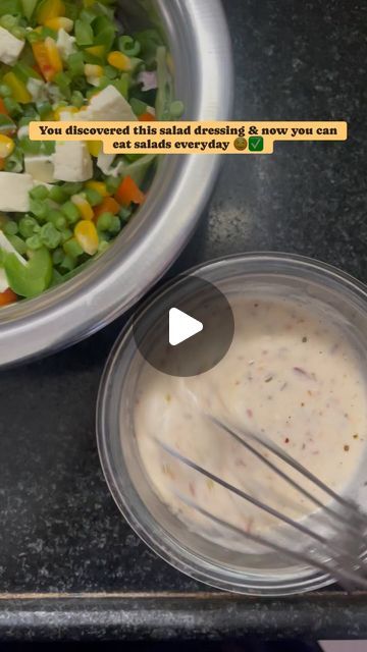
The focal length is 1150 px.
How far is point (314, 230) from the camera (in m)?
0.466
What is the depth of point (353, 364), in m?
0.457
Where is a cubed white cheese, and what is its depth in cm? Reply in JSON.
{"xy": [108, 107], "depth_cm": 42.2}
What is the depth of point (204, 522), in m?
0.455
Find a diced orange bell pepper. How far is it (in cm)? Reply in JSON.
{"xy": [47, 58], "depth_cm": 43.2}
